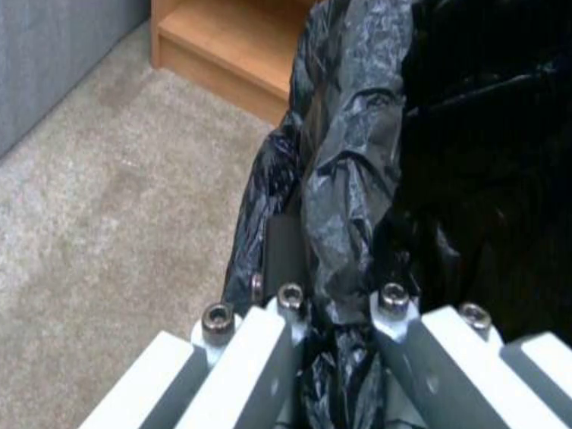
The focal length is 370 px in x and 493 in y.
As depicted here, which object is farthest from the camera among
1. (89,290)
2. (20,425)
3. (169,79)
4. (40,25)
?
(169,79)

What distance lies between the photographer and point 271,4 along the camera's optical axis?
78.5 centimetres

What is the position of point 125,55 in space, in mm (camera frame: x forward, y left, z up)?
(674, 296, 220)

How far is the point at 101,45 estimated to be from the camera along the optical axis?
24.68 inches

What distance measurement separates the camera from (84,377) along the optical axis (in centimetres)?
38.4

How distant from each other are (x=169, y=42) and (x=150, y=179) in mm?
225

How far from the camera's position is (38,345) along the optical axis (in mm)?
387

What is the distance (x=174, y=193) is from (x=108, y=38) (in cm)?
27.4

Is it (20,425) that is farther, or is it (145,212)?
(145,212)

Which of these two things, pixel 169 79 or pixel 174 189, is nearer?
pixel 174 189

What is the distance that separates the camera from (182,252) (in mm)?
492

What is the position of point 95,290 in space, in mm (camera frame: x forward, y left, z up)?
(434, 224, -67)

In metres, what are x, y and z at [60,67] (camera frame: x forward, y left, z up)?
(0.544, 0.337, 0.165)

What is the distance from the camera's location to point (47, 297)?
0.415 m

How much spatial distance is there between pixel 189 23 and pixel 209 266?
1.189ft

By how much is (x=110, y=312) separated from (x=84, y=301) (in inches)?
1.22

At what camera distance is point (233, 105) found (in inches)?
26.73

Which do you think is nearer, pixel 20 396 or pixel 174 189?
pixel 20 396

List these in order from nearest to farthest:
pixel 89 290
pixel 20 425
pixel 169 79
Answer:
pixel 20 425
pixel 89 290
pixel 169 79

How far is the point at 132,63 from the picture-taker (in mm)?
670

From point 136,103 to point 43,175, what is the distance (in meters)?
0.176

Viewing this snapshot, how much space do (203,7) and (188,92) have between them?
0.136 metres

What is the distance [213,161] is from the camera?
0.593 m
